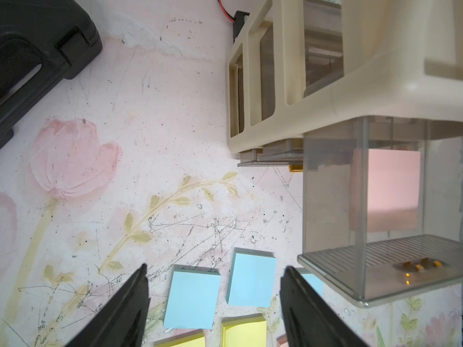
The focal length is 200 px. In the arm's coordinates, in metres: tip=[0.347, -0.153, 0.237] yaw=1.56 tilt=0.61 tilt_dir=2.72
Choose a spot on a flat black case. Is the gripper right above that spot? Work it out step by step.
Flat black case: pixel (1, 68)
Where the gripper would land: (177, 216)
Offset right in the picture ≈ -0.206 m
Offset up in the picture ≈ 0.170 m
Picture right, in the arm's axes = (cos(yaw), sin(yaw)) = (cos(1.56), sin(1.56)) = (0.011, 1.000)
Picture up, in the arm's axes = (-sin(yaw), cos(yaw)) = (-1.000, 0.011)
Move = offset right · picture right + offset up · picture up = -0.206 · (0.011, 1.000) + 0.170 · (-1.000, 0.011) = (-0.172, -0.204) m
Goal = tip + move = (0.347, -0.153) + (-0.172, -0.204) = (0.175, -0.357) m
Length of the move = √((-0.172)² + (-0.204)²) = 0.267 m
Lined up (within 0.02 m)? 0.267 ≥ 0.02, so no
